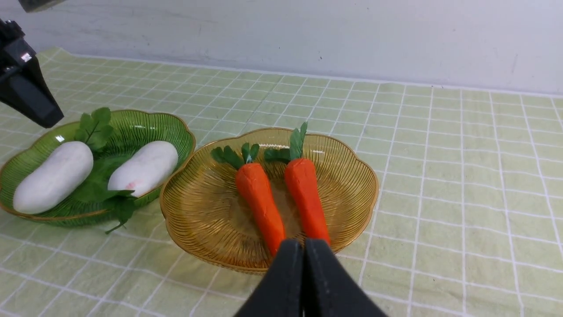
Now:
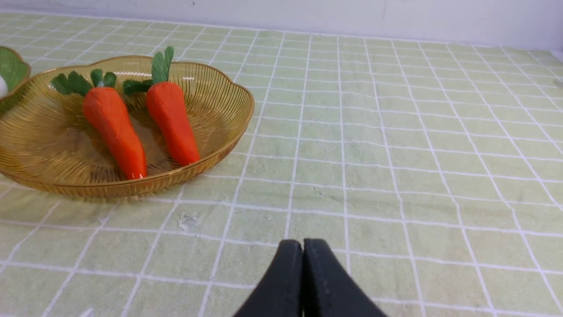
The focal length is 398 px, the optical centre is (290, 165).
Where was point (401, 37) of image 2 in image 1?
[532, 91]
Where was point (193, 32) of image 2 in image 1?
[319, 86]
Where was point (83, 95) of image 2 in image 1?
[236, 168]
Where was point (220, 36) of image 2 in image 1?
[344, 90]
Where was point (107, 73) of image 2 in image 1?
[253, 145]
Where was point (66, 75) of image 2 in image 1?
[222, 149]
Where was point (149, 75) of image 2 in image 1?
[286, 147]
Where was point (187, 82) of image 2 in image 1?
[317, 155]
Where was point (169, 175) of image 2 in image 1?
hidden
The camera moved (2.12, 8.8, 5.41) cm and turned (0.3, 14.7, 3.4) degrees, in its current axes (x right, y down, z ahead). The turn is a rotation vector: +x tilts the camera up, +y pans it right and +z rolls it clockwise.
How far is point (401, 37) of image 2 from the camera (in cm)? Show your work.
In image 1: (532, 91)
Lens distortion: small
With the camera's turn undone = (532, 91) rotated by (-0.3, -14.7, -3.4) degrees = (405, 91)
Shift in y = 91 − 37 = 54 px
Pixels from centre = 91 − 165 = -74 px
Depth = (focal length × move down − pixels from centre × move ahead) / shift = (398 × 8.8 − (-74) × 5.41) / 54 = (3502.4 − (-400.34)) / 54 = 3902.74 / 54 = 72.3 cm
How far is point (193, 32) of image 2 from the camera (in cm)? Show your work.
In image 1: (319, 86)
Lens distortion: small
With the camera's turn undone = (319, 86) rotated by (-0.3, -14.7, -3.4) degrees = (211, 88)
Shift in y = 88 − 32 = 56 px
Pixels from centre = 88 − 165 = -77 px
Depth = (focal length × move down − pixels from centre × move ahead) / shift = (398 × 8.8 − (-77) × 5.41) / 56 = (3502.4 − (-416.57)) / 56 = 3918.97 / 56 = 70.0 cm
